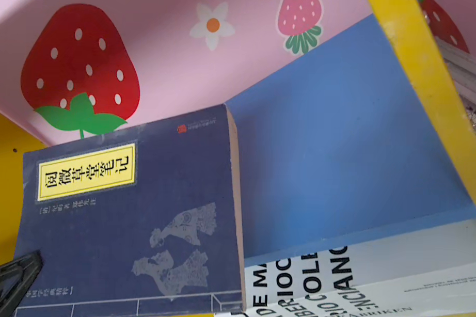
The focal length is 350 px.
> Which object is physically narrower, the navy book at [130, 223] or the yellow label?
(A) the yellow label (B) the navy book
A
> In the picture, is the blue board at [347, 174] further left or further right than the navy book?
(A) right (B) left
A
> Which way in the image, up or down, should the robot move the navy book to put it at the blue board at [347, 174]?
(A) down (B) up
B
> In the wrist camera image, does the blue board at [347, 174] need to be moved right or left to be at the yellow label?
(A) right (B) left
B
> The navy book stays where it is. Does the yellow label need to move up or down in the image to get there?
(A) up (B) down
B
